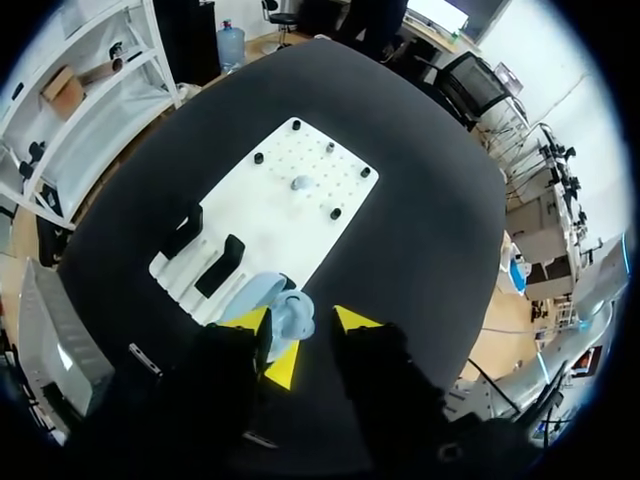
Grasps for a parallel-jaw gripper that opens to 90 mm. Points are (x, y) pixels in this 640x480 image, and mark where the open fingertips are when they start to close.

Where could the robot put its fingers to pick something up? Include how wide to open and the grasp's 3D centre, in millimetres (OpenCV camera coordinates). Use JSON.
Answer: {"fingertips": [[209, 256], [239, 282]], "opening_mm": 43, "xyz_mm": [-88, 38, 208]}

